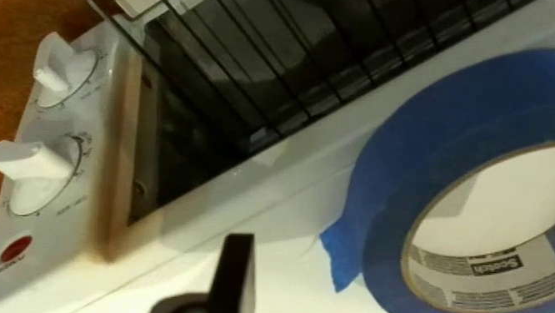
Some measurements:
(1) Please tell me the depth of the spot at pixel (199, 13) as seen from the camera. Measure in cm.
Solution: 34.5 cm
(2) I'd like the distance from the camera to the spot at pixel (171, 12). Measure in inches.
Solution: 13.5 in
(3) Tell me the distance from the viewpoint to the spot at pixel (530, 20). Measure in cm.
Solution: 18.5 cm
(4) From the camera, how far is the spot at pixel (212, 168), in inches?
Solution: 12.8 in
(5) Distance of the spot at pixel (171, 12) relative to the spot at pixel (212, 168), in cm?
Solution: 9.0 cm
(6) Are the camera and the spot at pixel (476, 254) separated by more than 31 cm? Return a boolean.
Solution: false
